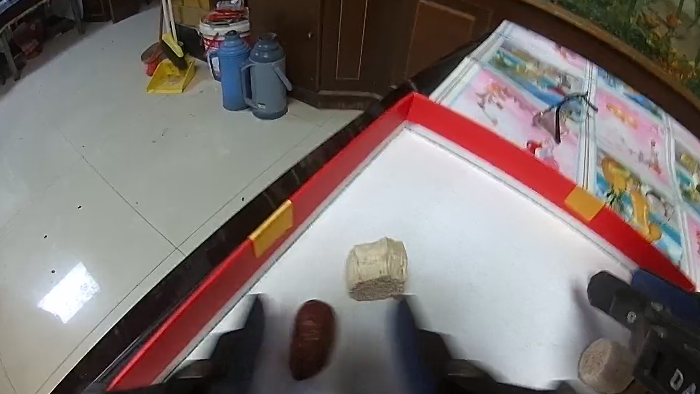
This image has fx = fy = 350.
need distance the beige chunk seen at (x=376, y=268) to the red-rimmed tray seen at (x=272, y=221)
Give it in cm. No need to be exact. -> Close to 5 centimeters.
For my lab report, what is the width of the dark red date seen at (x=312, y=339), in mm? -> Something like 16 millimeters.
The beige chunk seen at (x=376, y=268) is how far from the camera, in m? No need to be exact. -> Roughly 0.13 meters.
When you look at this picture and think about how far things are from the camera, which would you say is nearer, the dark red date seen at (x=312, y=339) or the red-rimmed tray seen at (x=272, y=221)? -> Should be the dark red date.
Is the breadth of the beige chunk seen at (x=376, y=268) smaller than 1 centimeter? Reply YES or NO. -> NO
